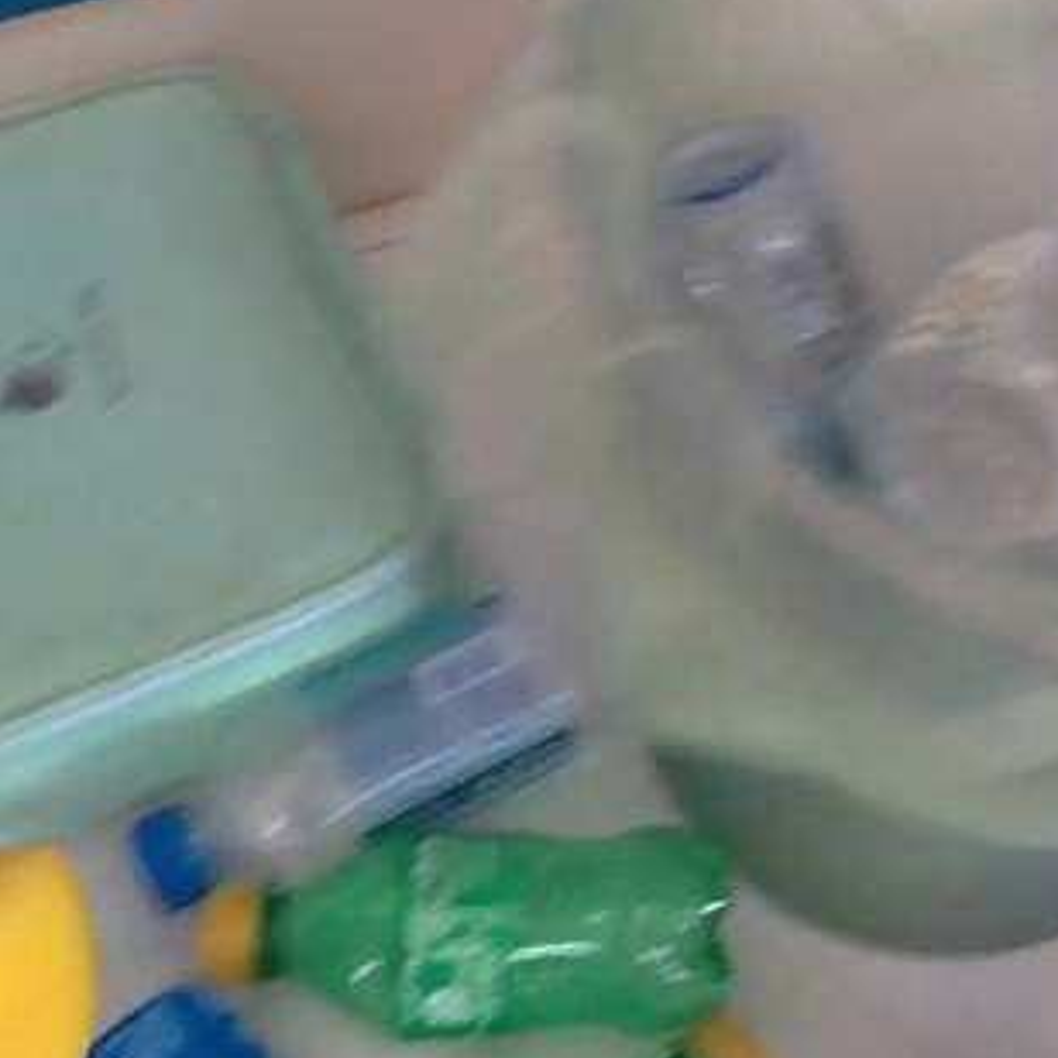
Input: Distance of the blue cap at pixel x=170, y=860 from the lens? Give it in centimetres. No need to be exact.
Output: ~42 centimetres
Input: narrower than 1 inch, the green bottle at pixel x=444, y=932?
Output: no
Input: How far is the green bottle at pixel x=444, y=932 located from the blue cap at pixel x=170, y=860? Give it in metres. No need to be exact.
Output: ~0.09 metres
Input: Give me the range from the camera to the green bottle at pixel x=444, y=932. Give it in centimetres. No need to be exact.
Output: ~39 centimetres
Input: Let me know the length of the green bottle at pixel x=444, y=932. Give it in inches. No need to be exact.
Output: ~6 inches
